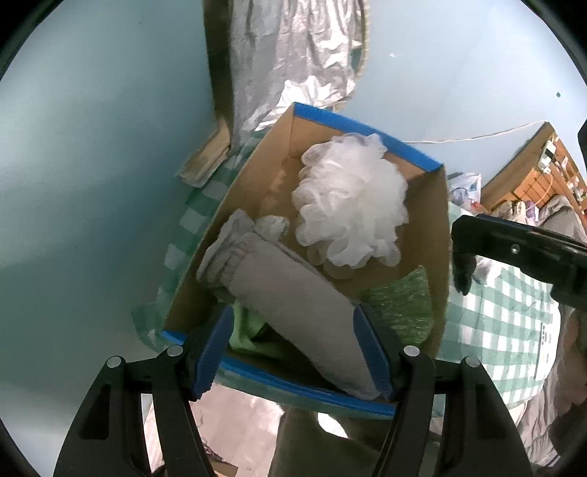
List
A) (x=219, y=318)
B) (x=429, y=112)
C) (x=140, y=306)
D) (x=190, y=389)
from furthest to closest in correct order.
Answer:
(x=429, y=112)
(x=140, y=306)
(x=219, y=318)
(x=190, y=389)

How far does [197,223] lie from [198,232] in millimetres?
15

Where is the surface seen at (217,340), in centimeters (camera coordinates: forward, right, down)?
(8.3, -3.1, 3.8)

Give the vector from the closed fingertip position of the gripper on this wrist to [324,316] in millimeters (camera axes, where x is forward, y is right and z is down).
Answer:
(37, 25, 19)

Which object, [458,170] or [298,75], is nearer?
[298,75]

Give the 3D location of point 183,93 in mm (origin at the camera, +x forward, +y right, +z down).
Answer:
(204, -133, -189)

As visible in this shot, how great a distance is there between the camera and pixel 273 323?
0.535ft

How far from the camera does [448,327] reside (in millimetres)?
273

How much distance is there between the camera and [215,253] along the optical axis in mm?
167

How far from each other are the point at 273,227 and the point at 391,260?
0.448 feet

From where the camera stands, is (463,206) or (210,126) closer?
(210,126)

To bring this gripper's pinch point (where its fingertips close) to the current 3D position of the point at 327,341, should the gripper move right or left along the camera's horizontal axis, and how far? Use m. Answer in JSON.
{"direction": "right", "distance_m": 0.027}

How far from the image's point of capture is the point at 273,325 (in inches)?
6.43

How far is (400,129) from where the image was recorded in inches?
43.75

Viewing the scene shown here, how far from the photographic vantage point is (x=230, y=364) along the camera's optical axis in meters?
0.14

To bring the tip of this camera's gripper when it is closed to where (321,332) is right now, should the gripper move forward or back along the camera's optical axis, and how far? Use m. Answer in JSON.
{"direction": "forward", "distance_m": 0.031}

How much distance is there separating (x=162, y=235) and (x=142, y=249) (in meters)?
0.04

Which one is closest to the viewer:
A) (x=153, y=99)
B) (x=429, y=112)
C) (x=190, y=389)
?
(x=190, y=389)

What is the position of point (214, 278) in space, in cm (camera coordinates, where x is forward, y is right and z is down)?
(16.9, -6.2, 2.5)

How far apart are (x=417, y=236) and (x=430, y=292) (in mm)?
92

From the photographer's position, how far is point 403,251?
28.5cm

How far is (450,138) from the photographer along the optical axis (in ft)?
3.19

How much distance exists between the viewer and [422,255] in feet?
0.77

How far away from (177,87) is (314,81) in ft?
1.11

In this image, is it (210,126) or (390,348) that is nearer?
(390,348)

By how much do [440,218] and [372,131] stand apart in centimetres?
13.9

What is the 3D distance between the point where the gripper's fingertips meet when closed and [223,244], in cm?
7.6
